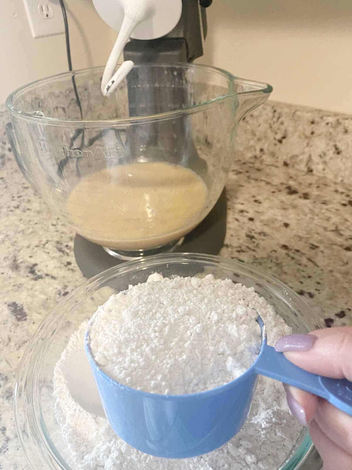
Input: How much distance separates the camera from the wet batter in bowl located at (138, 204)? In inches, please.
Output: 22.9
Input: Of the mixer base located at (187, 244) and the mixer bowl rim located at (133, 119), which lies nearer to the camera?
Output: mixer bowl rim
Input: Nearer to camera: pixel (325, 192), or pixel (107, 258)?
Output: pixel (107, 258)
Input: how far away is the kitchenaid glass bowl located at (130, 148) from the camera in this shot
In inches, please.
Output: 24.6
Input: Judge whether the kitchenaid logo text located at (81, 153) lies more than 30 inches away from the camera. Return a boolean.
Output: False
